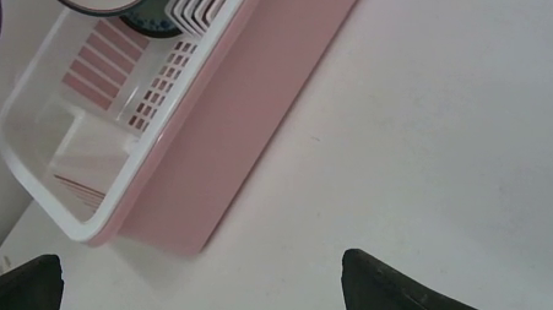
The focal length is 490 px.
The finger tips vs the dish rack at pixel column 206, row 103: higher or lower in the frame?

lower

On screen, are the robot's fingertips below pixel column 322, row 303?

no

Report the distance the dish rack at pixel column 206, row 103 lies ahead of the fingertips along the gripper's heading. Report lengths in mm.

245 millimetres

